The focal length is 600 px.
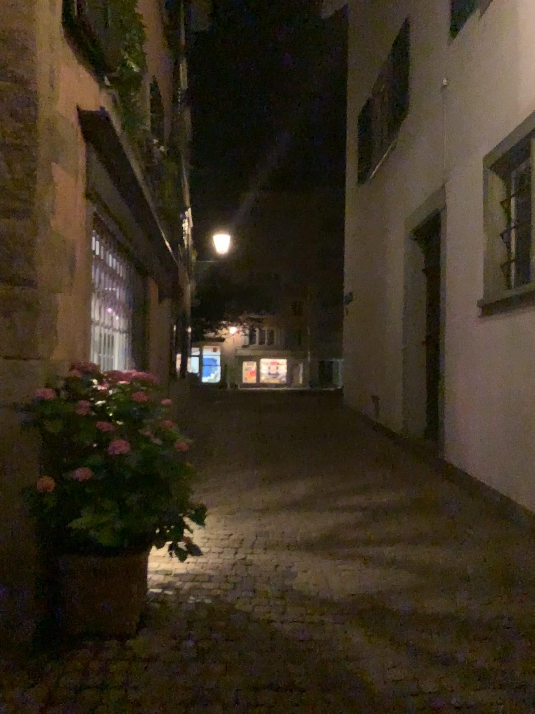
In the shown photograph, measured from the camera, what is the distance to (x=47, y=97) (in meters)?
2.99

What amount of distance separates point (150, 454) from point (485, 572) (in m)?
2.29

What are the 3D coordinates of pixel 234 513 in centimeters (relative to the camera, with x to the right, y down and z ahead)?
(-27, 137, 499)

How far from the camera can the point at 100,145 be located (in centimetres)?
369

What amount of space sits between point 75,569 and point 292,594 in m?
1.29

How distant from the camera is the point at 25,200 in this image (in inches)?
112

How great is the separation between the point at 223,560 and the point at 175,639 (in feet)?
3.51

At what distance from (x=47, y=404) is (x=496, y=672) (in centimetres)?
240

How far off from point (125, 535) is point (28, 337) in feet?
3.45

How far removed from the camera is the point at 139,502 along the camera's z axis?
2938 millimetres

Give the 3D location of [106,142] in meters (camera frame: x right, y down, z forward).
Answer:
(-1.00, -1.29, 3.73)

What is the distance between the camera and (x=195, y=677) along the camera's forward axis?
8.46ft

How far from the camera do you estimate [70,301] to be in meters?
3.32

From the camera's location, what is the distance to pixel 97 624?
2930 millimetres

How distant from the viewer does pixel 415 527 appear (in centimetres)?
467

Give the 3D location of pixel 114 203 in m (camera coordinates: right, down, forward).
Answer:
(-1.04, -1.00, 4.09)

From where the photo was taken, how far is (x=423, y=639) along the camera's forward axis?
2973mm

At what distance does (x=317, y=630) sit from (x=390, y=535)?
1.59 m
